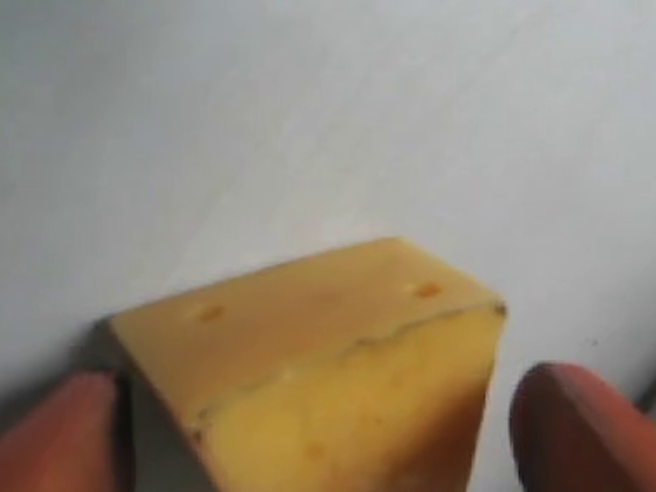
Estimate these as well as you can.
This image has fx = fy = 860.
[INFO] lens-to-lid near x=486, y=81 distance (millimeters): Lid not found
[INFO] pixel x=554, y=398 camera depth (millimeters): 110
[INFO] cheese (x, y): x=310, y=480
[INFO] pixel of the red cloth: Not visible
